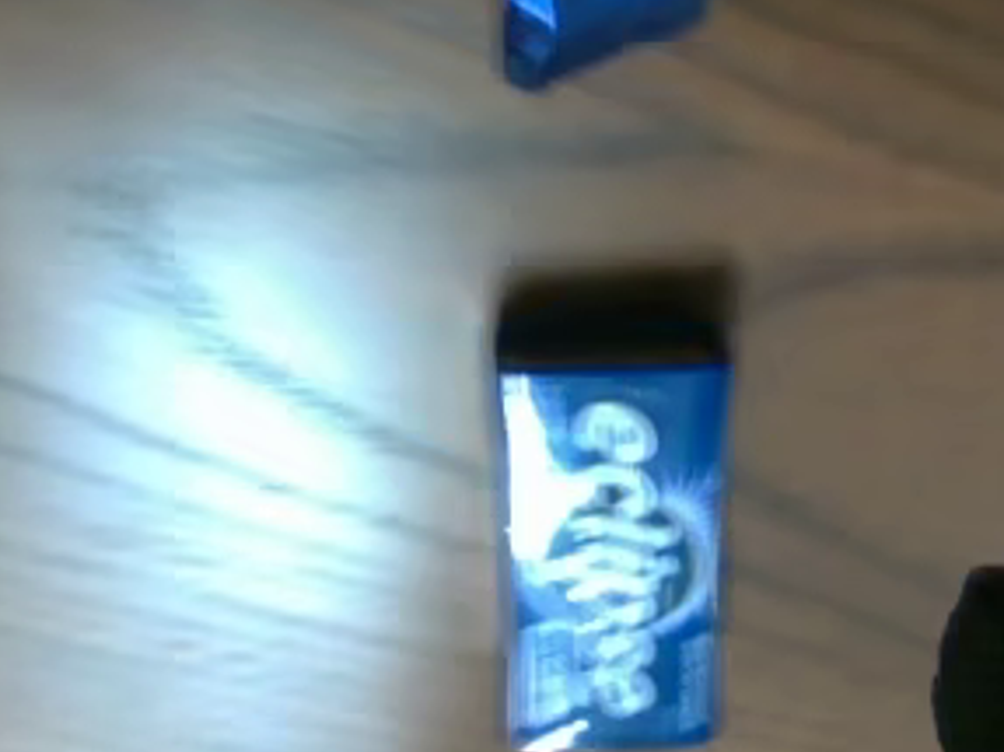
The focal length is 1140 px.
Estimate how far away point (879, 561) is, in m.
0.213
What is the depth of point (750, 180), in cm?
18.6
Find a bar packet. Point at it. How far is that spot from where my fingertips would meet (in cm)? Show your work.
Where the fingertips would meet: at (393, 628), depth ≈ 9.5 cm
Bar packet: at (613, 376), depth ≈ 17.8 cm
Forward = object depth − fingertip depth = 17.8 − 9.5 = 8.3 cm
Right of the fingertips ≈ 3.4 cm
Down from the fingertips ≈ -1.0 cm
Distance = √(forward² + right² + down²) = √(8.3² + 3.4² + (-1.0)²) = 9.0 cm
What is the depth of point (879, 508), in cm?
20.8
